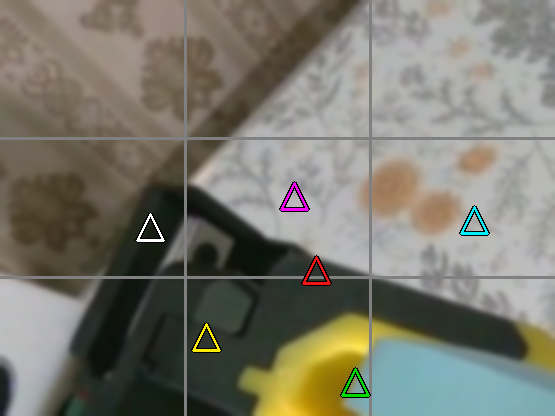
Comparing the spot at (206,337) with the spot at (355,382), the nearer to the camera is the spot at (355,382).
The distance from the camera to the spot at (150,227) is 145 millimetres.
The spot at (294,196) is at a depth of 548 millimetres.
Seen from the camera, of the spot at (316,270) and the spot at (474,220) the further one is the spot at (474,220).
